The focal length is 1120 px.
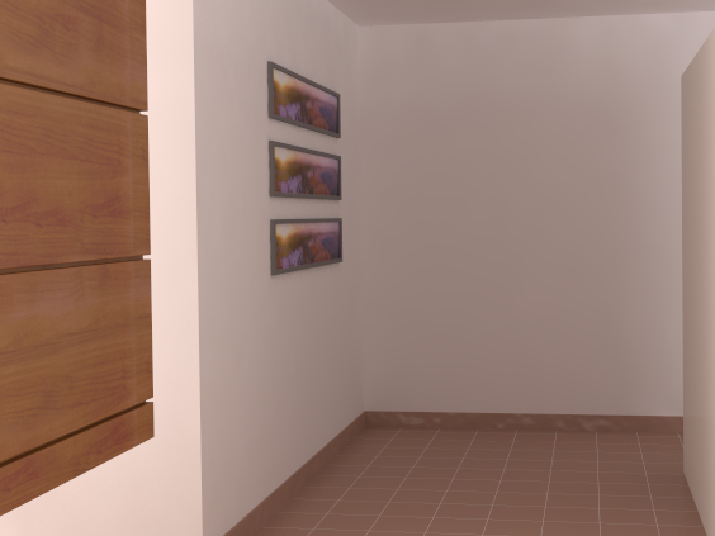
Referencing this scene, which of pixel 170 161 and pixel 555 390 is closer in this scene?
pixel 170 161

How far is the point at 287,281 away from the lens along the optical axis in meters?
5.28

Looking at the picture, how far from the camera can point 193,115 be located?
4.06 m

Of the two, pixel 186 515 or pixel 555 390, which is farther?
pixel 555 390

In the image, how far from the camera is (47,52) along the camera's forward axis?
7.14 ft

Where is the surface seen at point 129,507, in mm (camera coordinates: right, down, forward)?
(-835, 880, 4179)

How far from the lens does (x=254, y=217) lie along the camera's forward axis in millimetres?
4768

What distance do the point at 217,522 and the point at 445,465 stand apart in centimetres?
191

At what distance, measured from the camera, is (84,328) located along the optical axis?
2.33 metres

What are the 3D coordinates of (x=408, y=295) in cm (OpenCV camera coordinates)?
(32, 17, 697)

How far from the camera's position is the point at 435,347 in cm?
695

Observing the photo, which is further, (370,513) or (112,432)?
(370,513)

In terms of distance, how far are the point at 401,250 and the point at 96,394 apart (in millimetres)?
4666

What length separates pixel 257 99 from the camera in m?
4.83

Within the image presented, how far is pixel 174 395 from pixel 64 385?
190 cm

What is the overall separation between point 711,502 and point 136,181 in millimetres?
2813

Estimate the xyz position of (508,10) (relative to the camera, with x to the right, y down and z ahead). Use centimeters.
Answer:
(88, -149, 646)

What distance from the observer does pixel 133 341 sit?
2.58 m

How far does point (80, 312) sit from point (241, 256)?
89.9 inches

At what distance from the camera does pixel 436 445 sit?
21.2 ft

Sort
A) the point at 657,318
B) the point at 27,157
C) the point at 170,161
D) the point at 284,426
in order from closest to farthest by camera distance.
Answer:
the point at 27,157, the point at 170,161, the point at 284,426, the point at 657,318

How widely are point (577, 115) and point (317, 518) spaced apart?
3.07m

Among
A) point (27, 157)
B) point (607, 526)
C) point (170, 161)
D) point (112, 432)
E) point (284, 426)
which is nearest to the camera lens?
point (27, 157)
